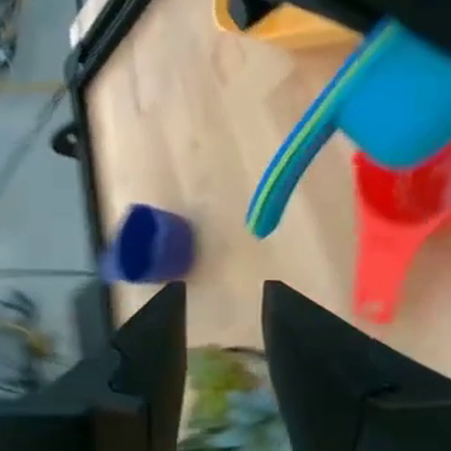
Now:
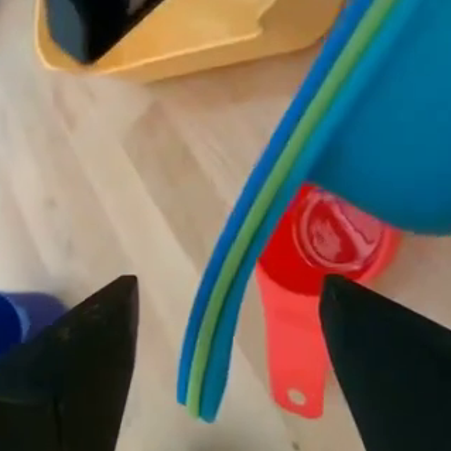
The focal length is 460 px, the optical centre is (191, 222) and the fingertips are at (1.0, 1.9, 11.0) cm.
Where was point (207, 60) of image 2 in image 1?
[343, 34]
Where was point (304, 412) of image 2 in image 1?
[377, 318]
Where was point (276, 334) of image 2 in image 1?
[367, 254]
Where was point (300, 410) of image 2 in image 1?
[374, 317]
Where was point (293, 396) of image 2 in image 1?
[371, 307]
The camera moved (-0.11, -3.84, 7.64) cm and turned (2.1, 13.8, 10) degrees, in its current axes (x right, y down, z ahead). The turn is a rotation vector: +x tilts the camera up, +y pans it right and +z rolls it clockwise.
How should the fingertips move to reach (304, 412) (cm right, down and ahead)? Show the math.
In image 1: (377, 318)
Lens distortion: small
Corrected for the turn = (377, 318) rotated by (-2.1, -13.8, -10) degrees = (273, 306)
Parallax in y = 306 - 412 = -106 px
Pixels from centre = 306 - 222 = 84 px
Depth = (focal length × move down - pixels from centre × move ahead) / parallax = (460 × (-3.84) - 84 × 7.64) / (-106) = (-1766.4 - 641.76) / (-106) = -2408.16 / (-106) = 22.7 cm
Right of the camera = (x - centre x) × depth / focal length = (304 - 191) × 22.7 / 460 = 5.6 cm
Down from the camera = (y - centre y) × depth / focal length = (412 - 222) × 22.7 / 460 = 9.4 cm
Offset = (right, down, depth) - fingertips = (5.6, 9.4, 22.7) - (1.0, 1.9, 11.0) = (4.6, 7.5, 11.7) cm
Between the fingers? no
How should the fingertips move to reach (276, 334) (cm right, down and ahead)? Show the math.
In image 1: (367, 254)
Lens distortion: small
Corrected for the turn = (367, 254) rotated by (-2.1, -13.8, -10) degrees = (253, 249)
Parallax in y = 249 - 334 = -85 px
Pixels from centre = 249 - 222 = 27 px
Depth = (focal length × move down - pixels from centre × move ahead) / parallax = (460 × (-3.84) - 27 × 7.64) / (-85) = (-1766.4 - 206.28) / (-85) = -1972.68 / (-85) = 23.2 cm
Right of the camera = (x - centre x) × depth / focal length = (276 - 191) × 23.2 / 460 = 4.3 cm
Down from the camera = (y - centre y) × depth / focal length = (334 - 222) × 23.2 / 460 = 5.6 cm
Offset = (right, down, depth) - fingertips = (4.3, 5.6, 23.2) - (1.0, 1.9, 11.0) = (3.3, 3.7, 12.2) cm
Between the fingers? no
